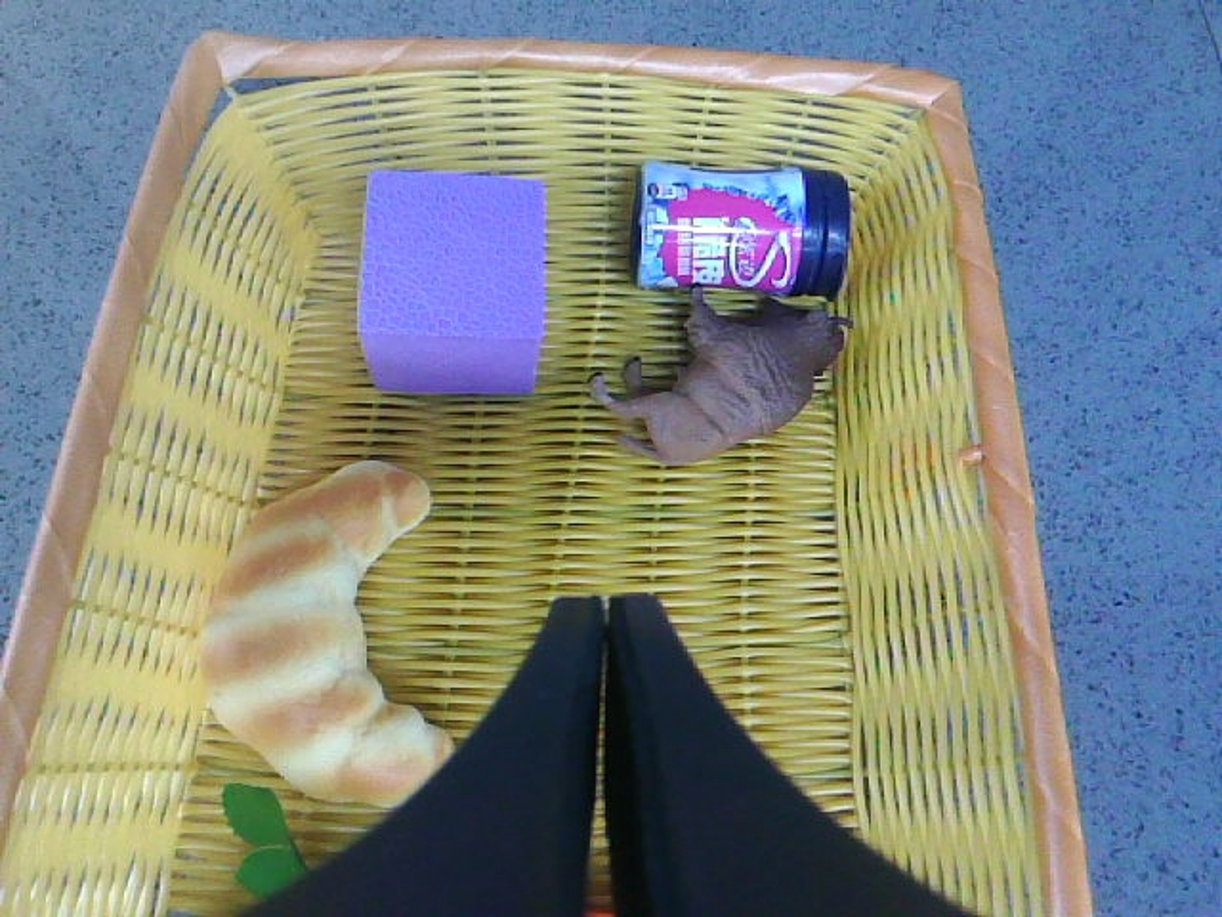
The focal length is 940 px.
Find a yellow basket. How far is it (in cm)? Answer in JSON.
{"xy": [842, 568], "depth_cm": 34.1}
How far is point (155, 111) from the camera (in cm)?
41.1
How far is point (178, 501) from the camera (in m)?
0.306
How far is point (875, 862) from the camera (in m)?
0.063
